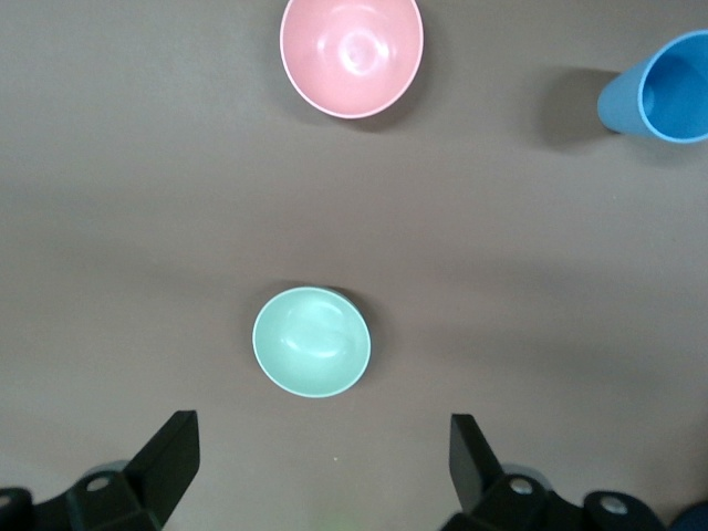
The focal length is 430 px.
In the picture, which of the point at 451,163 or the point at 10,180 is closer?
the point at 451,163

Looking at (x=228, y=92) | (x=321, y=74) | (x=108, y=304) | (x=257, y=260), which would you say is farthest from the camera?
(x=108, y=304)

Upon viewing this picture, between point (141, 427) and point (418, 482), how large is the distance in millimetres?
399

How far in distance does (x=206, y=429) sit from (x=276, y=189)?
35.2 centimetres

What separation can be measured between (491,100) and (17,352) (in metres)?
0.696

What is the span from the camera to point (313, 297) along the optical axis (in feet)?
1.703

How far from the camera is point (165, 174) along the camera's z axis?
0.504 metres

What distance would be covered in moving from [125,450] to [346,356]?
0.372 meters

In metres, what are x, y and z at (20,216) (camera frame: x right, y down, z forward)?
(-0.425, -0.064, 0.535)

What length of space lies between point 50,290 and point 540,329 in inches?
24.71

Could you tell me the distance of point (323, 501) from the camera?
1.999 feet

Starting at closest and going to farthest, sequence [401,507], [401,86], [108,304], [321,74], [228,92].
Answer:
1. [401,86]
2. [321,74]
3. [228,92]
4. [108,304]
5. [401,507]

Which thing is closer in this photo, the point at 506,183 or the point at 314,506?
the point at 506,183

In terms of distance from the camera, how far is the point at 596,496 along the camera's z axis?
0.100m

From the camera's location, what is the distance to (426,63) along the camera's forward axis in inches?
17.57

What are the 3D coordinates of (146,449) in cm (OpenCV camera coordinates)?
(-6.0, 5.2, 12.2)

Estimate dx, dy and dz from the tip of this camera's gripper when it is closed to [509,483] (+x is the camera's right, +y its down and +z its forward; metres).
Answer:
(0.049, -0.006, -0.059)

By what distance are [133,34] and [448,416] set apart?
586mm

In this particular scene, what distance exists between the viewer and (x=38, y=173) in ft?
1.699

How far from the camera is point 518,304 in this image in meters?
0.505

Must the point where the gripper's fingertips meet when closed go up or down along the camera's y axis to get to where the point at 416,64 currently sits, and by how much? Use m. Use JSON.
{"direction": "up", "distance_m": 0.251}

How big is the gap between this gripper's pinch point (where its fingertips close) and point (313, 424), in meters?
0.443

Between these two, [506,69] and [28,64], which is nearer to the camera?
[506,69]

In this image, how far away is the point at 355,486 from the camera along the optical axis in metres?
0.597

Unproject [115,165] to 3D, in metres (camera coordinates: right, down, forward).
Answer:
(-0.288, -0.122, 0.507)

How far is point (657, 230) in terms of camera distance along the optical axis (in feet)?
1.537

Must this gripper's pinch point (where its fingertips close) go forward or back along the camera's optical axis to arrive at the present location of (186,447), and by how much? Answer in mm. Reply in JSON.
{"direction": "back", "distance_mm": 24}
